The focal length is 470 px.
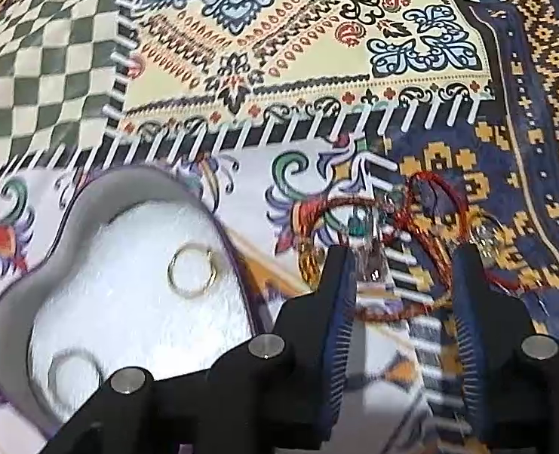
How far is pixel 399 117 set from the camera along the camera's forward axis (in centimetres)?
18.7

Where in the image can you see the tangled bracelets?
[427,212]

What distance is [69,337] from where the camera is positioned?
0.486 feet

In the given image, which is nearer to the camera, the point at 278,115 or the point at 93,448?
the point at 93,448

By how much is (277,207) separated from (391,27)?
105 mm

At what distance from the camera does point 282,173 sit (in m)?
0.19

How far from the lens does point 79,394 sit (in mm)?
139

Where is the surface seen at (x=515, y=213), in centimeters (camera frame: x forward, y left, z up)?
(18.4, -10.2, 0.4)

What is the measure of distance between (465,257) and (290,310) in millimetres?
45

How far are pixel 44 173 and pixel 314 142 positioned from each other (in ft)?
0.41

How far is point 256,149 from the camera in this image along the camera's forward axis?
0.20 m

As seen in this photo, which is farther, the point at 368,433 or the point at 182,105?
the point at 182,105

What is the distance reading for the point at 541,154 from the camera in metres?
0.19

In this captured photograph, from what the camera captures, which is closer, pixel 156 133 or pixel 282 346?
pixel 282 346

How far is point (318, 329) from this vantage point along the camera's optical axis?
91 mm

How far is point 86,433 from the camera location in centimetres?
6.7

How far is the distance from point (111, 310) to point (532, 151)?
0.19 metres

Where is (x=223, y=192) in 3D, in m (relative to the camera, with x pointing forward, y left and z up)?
(0.194, 0.024, 0.014)
